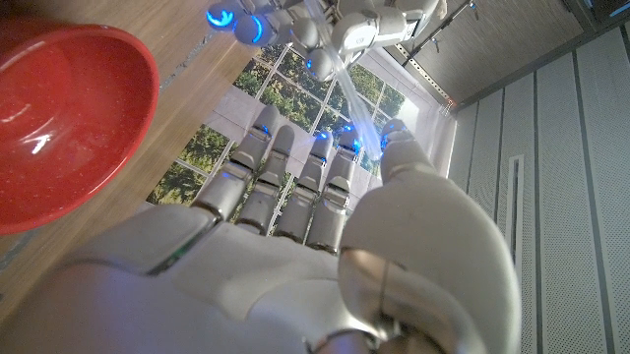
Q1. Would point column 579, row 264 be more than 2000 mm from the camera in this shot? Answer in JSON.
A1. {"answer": false}

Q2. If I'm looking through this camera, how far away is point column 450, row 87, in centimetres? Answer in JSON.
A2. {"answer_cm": 213.9}

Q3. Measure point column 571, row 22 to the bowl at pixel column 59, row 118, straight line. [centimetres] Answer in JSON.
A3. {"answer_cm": 246.4}

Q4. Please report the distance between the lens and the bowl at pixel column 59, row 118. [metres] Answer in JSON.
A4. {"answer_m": 0.199}

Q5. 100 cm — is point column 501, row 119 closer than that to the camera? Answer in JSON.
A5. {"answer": false}

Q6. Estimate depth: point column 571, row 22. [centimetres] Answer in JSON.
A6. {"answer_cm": 145.5}

